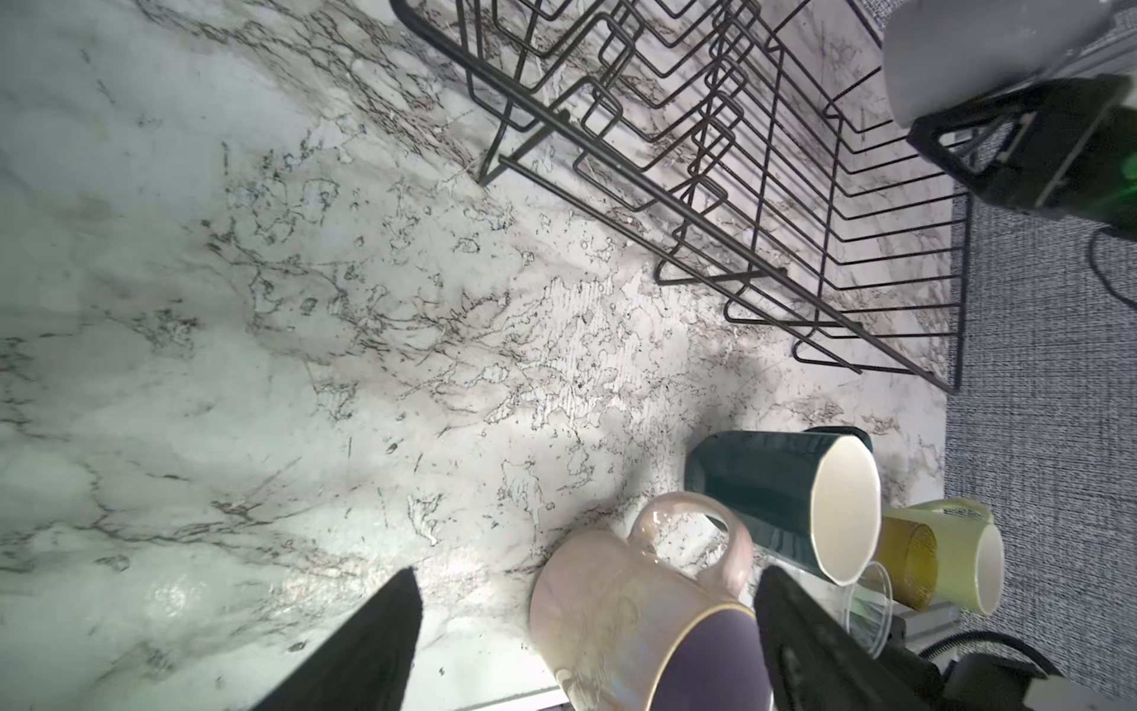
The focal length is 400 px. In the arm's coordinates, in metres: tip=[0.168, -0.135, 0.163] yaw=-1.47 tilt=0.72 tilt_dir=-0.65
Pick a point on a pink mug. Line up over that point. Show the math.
Pink mug: at (645, 638)
Where the gripper would land: (438, 468)
Offset right in the picture: about 0.067 m
Offset up in the picture: about -0.059 m
Picture right, in the arm's axes = (cos(yaw), sin(yaw)) = (cos(-1.47), sin(-1.47)) = (0.101, -0.995)
Picture up, in the arm's axes = (-sin(yaw), cos(yaw)) = (0.995, 0.101)
Move = offset right * picture right + offset up * picture up = 0.067 * (0.101, -0.995) + (-0.059) * (0.995, 0.101) = (-0.052, -0.073) m
New position = tip + move = (0.168, -0.135) + (-0.052, -0.073) = (0.116, -0.208) m
Distance to move = sqrt((-0.052)^2 + (-0.073)^2) = 0.090 m
Lined up before moving (within 0.02 m)? 0.090 >= 0.02, so no
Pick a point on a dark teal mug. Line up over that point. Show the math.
Dark teal mug: at (799, 482)
Where the gripper would land: (438, 468)
Offset right in the picture: about 0.184 m
Offset up in the picture: about -0.009 m
Picture right, in the arm's axes = (cos(yaw), sin(yaw)) = (cos(-1.47), sin(-1.47)) = (0.101, -0.995)
Picture up, in the arm's axes = (-sin(yaw), cos(yaw)) = (0.995, 0.101)
Move = offset right * picture right + offset up * picture up = 0.184 * (0.101, -0.995) + (-0.009) * (0.995, 0.101) = (0.010, -0.184) m
New position = tip + move = (0.168, -0.135) + (0.010, -0.184) = (0.178, -0.319) m
Distance to move = sqrt(0.010^2 + (-0.184)^2) = 0.184 m
Lined up before moving (within 0.02 m)? 0.184 >= 0.02, so no
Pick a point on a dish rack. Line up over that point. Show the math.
Dish rack: at (740, 156)
Where the gripper would land: (438, 468)
Offset right in the picture: about 0.270 m
Offset up in the picture: about 0.246 m
Picture right, in the arm's axes = (cos(yaw), sin(yaw)) = (cos(-1.47), sin(-1.47)) = (0.101, -0.995)
Picture up, in the arm's axes = (-sin(yaw), cos(yaw)) = (0.995, 0.101)
Move = offset right * picture right + offset up * picture up = 0.270 * (0.101, -0.995) + 0.246 * (0.995, 0.101) = (0.272, -0.244) m
New position = tip + move = (0.168, -0.135) + (0.272, -0.244) = (0.440, -0.379) m
Distance to move = sqrt(0.272^2 + (-0.244)^2) = 0.365 m
Lined up before moving (within 0.02 m)? 0.365 >= 0.02, so no
